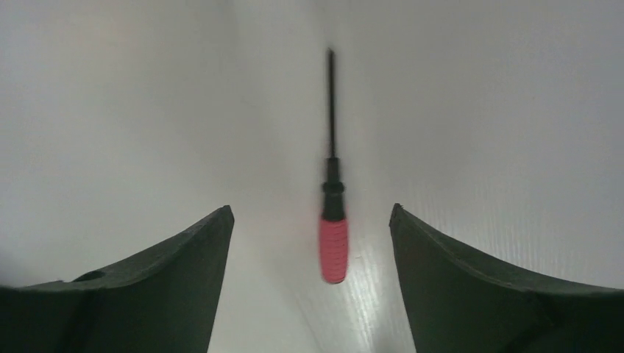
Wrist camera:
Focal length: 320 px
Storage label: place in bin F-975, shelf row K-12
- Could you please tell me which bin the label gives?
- F-975
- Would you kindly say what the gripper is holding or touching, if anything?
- Nothing; it's empty.
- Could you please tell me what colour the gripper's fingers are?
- The gripper's fingers are black.
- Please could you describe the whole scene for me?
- A screwdriver with a red and black handle and a dark shaft lies on a plain, pale surface. Two dark gripper fingers reach in from the lower left and lower right, with the screwdriver's handle between them in view. The picture is slightly blurry, with soft shadows on the surface.
- How far away does the surface at (579, 170) sit from the point where this was shot? Use meters. Answer in a sentence.
- The surface at (579, 170) sits about 0.22 m away.
- depth from camera for the screwdriver located at (332, 246)
Use meters. Answer in a sentence.
- I'd say 0.26 m.
